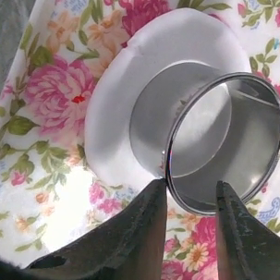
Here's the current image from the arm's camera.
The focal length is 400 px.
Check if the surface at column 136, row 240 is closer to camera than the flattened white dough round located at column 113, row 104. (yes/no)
Yes
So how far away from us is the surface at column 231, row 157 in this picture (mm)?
192
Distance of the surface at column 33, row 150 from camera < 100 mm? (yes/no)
No
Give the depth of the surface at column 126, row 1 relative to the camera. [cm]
16.8
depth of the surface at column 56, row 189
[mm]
178
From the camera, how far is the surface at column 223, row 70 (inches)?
7.2
